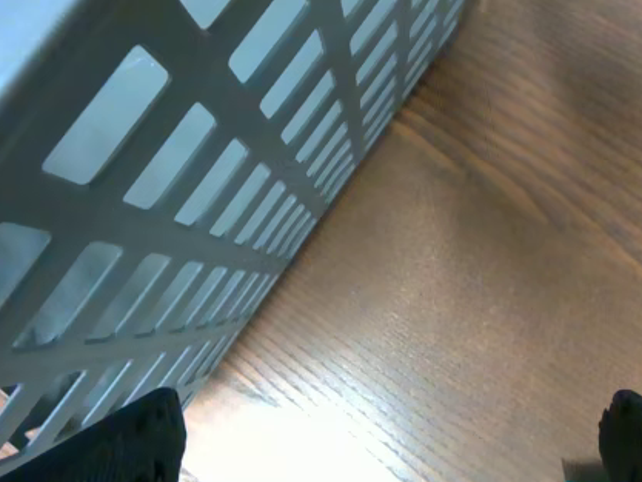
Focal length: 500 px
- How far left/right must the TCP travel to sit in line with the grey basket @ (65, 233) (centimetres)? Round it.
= 6 left
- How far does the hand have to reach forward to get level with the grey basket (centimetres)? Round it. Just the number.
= 2
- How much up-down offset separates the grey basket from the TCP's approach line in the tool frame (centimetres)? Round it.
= 3 up
